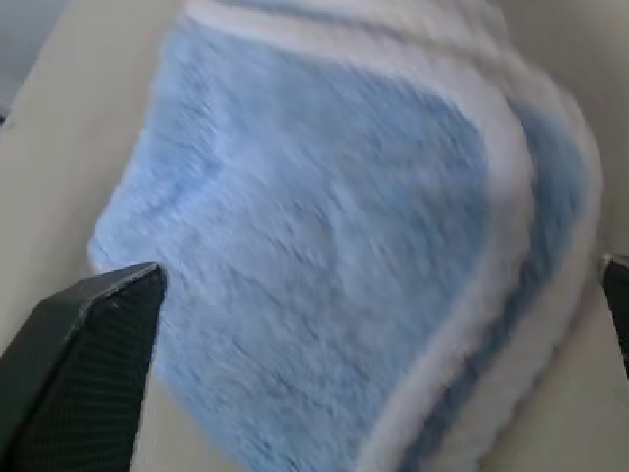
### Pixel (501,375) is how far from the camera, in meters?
0.110 meters or so.

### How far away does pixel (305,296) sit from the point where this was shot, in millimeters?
Its depth is about 135 millimeters.

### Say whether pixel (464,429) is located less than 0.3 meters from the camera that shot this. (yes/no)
Yes

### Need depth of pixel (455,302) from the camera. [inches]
Roughly 4.4 inches.

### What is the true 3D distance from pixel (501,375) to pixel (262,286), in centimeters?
It comes to 5.8 centimeters.

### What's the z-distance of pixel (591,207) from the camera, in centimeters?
I'd estimate 10.8 centimeters.

